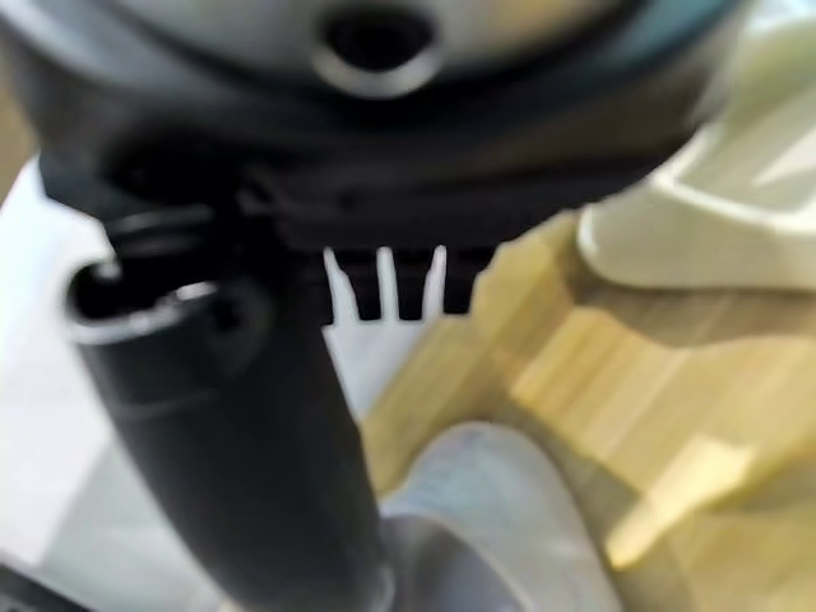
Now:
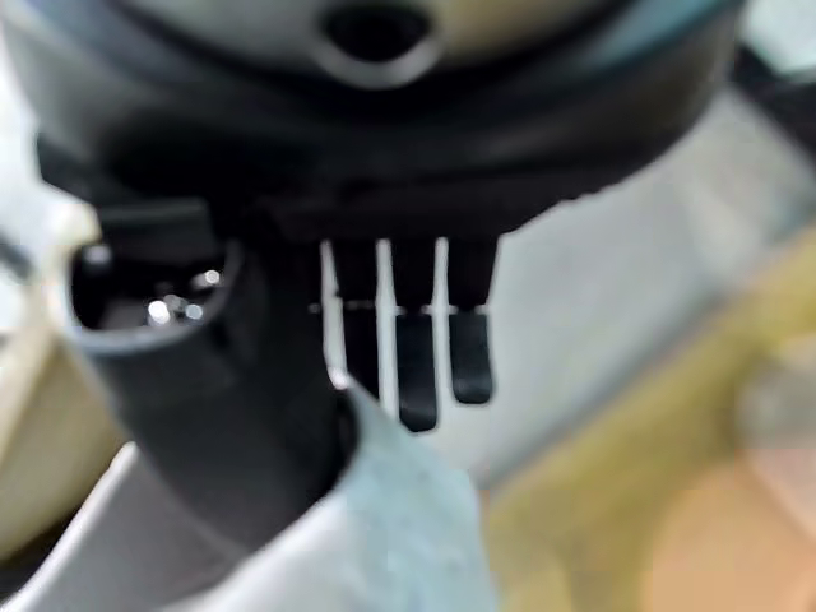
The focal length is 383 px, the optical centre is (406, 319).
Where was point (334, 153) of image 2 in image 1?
on the gripper
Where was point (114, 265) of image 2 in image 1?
on the gripper
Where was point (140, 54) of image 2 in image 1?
on the gripper
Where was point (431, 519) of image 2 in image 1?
out of view
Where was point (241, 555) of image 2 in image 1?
out of view
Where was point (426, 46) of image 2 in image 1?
moved
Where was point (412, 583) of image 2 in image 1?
out of view
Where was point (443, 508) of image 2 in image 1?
out of view
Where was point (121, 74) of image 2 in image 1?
on the gripper
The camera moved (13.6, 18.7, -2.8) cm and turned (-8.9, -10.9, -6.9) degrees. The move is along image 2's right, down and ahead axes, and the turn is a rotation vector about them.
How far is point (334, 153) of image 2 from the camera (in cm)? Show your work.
In image 1: it moves with the camera, so can't triangulate
Estimated depth ≈ 5.1 cm
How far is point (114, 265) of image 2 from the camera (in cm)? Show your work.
In image 1: it moves with the camera, so can't triangulate
Estimated depth ≈ 5.8 cm
